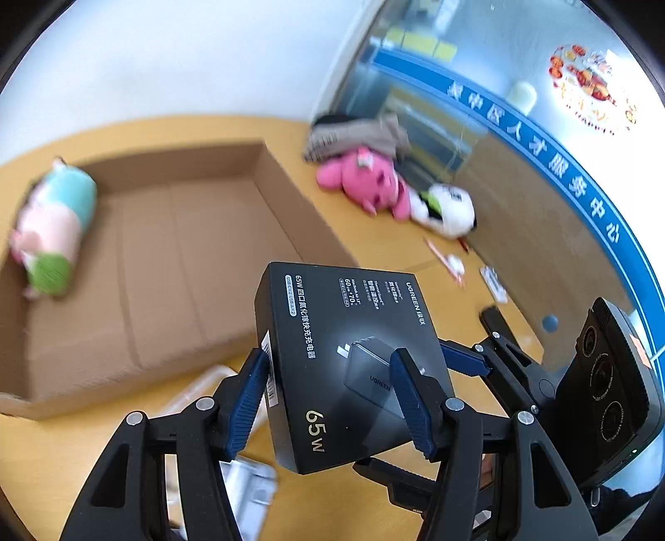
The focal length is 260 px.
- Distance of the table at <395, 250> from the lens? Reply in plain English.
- From the look of it, the table at <395, 250> is 51.2 cm from the camera.
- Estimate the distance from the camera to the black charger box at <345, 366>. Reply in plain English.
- From the viewpoint of this photo, the black charger box at <345, 366> is 11.3 cm away.
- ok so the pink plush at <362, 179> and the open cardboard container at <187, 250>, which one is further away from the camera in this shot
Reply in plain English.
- Between the pink plush at <362, 179> and the open cardboard container at <187, 250>, the one lying at greater depth is the pink plush.
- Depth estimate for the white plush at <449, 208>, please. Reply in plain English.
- Looking through the camera, the white plush at <449, 208> is about 57.8 cm away.
